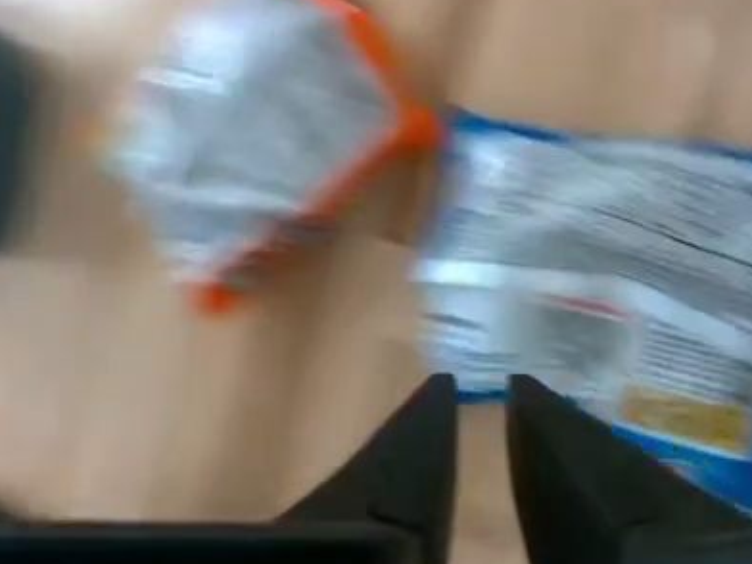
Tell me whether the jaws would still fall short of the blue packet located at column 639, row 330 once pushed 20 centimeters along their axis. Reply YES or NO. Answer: NO
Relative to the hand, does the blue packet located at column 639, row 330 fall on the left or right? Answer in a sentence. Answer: For alignment with the blue packet located at column 639, row 330, the direction of travel is right.
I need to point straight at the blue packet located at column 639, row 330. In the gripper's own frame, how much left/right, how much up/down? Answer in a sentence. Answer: In gripper coordinates, pointing the fingers straight at the blue packet located at column 639, row 330 calls for a shift of 5.7 centimeters to the right and 2.4 centimeters down.
